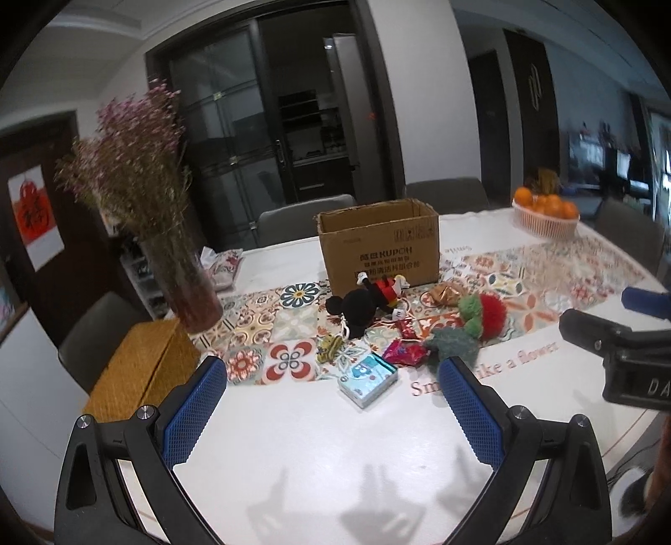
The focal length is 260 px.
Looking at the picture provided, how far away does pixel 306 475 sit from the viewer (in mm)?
253

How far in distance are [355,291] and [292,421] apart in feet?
0.812

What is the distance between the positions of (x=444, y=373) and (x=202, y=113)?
1979 millimetres

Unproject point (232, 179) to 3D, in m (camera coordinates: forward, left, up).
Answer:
(1.618, 0.709, 0.748)

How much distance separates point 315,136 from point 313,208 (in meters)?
2.880

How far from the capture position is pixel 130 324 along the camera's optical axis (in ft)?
2.275

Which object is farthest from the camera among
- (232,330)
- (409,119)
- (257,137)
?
(257,137)

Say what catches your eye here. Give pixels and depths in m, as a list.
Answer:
- white table (319, 453): 0.278 m
- black mouse plush (369, 303): 0.444 m
- blue tissue pack (369, 377): 0.334 m
- open cardboard box (380, 245): 0.472 m
- woven yellow box (143, 369): 0.324 m

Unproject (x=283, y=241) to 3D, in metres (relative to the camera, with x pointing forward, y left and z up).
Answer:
(0.903, 0.176, 0.155)

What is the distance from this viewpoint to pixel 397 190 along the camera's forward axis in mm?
1584

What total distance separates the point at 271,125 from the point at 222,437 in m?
1.680

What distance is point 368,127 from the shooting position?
5.121 feet

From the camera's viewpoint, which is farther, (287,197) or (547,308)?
(287,197)

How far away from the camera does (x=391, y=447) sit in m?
0.267

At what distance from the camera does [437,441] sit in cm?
25.8

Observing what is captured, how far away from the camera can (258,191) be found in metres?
1.685

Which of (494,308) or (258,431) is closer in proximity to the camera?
(258,431)

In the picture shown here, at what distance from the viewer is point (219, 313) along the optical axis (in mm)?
575
